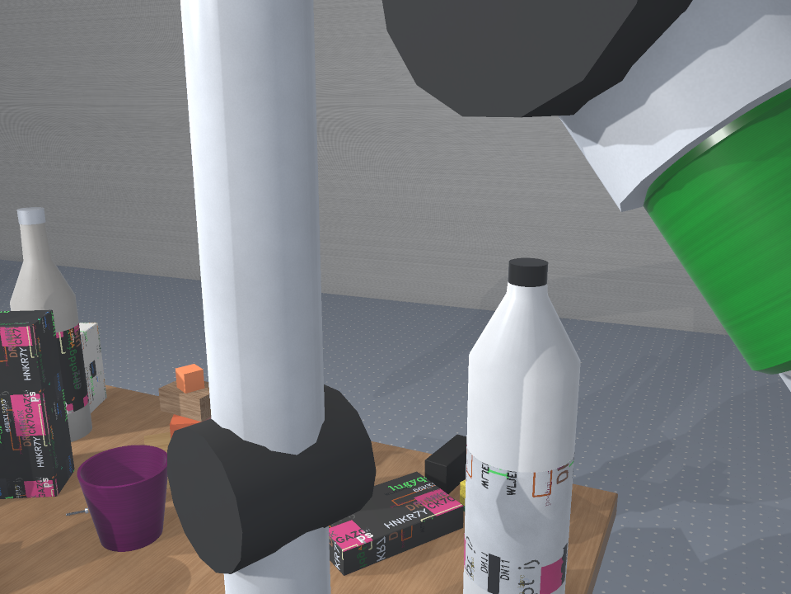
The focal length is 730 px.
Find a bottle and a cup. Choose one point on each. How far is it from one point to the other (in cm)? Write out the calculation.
Bottle: pixel (520, 443), depth ~ 55.7 cm
Cup: pixel (127, 505), depth ~ 70.2 cm
Gap in the image plane ~ 36.4 cm
Depth gap = 70.2 - 55.7 = 14.5 cm
Total distance = sqrt(gap in the image plane**2 + depth gap**2) = sqrt(36.4**2 + 14.5**2) = 39.2 cm
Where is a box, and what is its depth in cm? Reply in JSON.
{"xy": [393, 522], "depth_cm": 72.2}
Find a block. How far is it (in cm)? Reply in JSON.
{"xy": [447, 464], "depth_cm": 81.1}
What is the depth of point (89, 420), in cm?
97.7
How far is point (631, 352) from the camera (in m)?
3.247
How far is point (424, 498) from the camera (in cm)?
76.5
